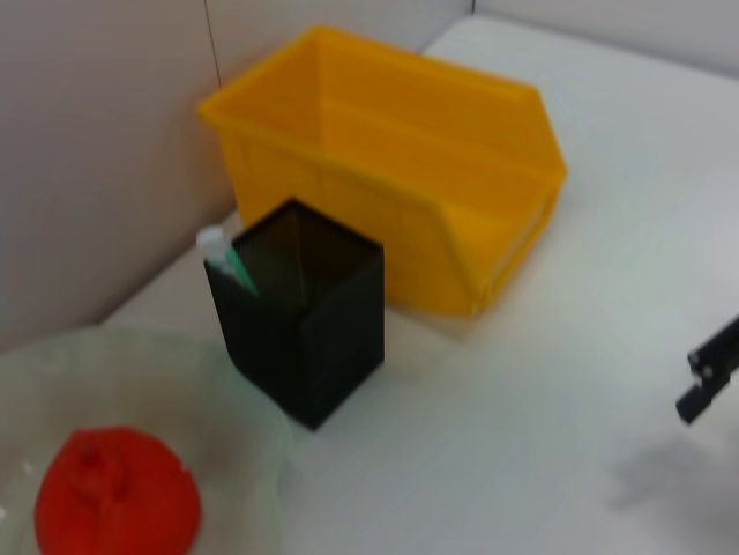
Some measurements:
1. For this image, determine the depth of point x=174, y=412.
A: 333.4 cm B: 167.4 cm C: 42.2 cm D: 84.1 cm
C
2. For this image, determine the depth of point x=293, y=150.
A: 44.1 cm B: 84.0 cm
A
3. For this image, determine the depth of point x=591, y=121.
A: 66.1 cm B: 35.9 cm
A
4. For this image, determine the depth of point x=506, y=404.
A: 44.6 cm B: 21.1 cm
A
